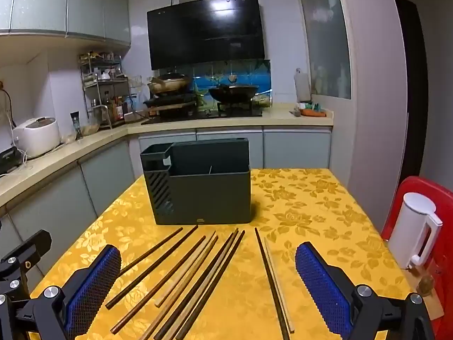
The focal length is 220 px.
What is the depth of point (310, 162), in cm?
111.3
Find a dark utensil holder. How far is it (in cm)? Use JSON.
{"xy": [195, 182], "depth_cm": 39.0}
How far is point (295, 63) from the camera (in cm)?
134.6
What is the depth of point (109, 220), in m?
0.50
